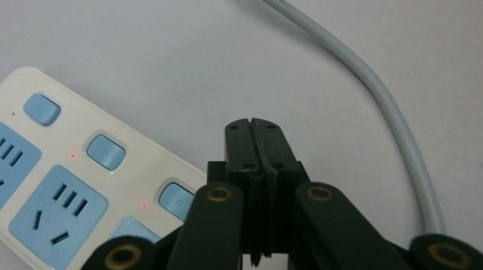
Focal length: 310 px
the end blue button near (40, 108) width - 11 millimetres
range to the end blue button near (40, 108) - 150 millimetres
